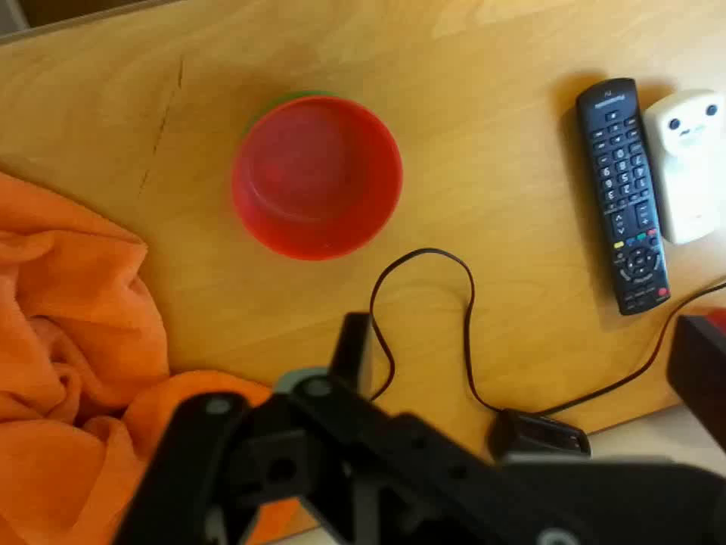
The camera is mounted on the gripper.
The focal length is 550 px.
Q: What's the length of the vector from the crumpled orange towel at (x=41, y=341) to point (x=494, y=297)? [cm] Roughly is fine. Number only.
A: 36
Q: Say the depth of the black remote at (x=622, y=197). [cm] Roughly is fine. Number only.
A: 46
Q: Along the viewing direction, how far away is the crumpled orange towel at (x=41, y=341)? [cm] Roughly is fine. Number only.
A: 42
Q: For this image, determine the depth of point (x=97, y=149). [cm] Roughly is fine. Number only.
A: 43
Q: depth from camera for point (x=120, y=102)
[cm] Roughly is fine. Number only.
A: 42
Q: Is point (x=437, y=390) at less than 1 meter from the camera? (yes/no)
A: Yes.
